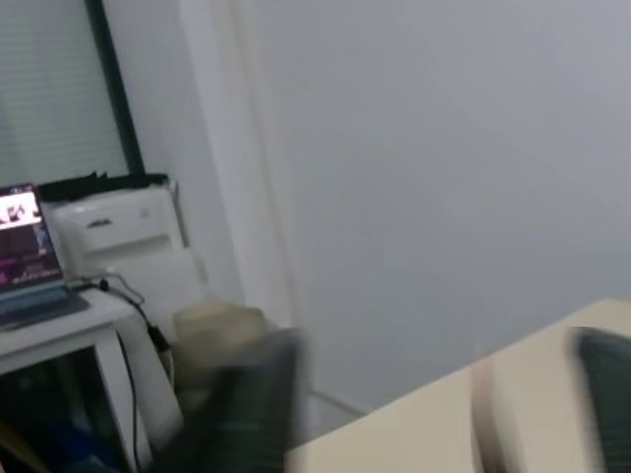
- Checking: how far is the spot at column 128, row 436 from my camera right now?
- about 1.123m
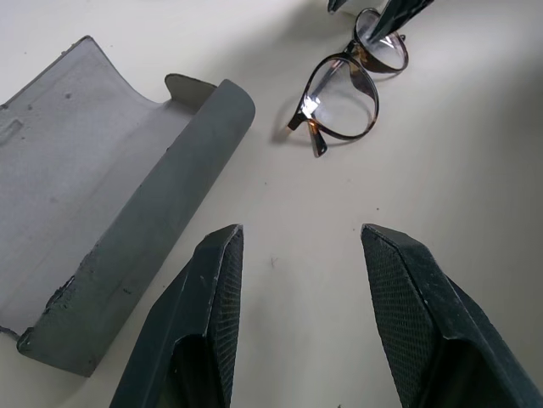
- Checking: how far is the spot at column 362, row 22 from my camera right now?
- about 0.217m
